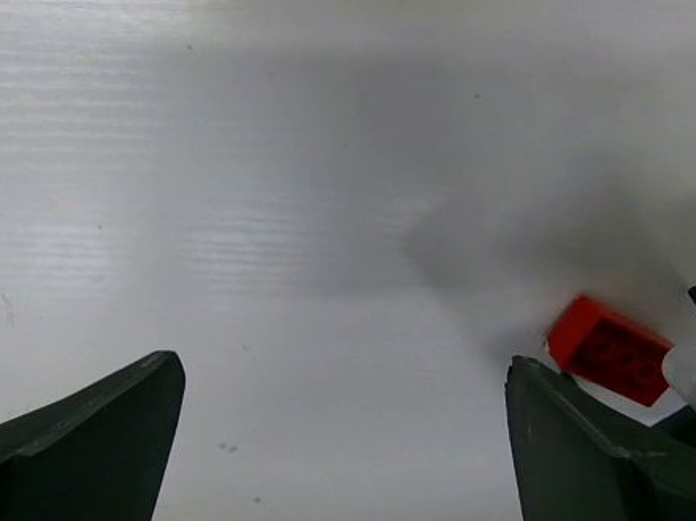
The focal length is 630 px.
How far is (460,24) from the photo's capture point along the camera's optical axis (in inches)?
9.12

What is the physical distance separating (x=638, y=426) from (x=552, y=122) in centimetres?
18.2

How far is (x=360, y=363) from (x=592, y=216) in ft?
0.408

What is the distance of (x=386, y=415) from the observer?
1.014 ft

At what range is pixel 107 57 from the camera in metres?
0.220

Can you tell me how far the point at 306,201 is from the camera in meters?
0.253

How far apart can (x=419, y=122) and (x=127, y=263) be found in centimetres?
12.9

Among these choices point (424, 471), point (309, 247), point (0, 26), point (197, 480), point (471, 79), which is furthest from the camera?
point (424, 471)

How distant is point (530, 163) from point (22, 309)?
0.218m

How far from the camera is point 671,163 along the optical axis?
26.9cm

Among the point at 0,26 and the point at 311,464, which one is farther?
the point at 311,464

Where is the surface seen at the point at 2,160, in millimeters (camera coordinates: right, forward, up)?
(-125, 229, 36)

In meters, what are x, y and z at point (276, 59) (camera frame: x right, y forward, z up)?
(-0.025, 0.228, 0.072)

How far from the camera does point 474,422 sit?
0.320 meters

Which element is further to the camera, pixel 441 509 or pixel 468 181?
pixel 441 509

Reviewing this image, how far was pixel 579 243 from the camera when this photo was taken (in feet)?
0.920

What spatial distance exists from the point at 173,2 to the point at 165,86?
0.092ft

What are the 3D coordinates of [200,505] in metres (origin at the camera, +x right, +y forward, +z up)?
(-0.077, 0.318, -0.128)

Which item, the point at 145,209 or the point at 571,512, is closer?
the point at 571,512

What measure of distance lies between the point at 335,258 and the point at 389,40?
89 mm

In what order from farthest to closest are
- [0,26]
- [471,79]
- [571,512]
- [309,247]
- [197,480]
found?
[197,480] → [309,247] → [471,79] → [0,26] → [571,512]

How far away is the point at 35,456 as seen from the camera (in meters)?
0.087

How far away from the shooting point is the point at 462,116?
0.810 ft
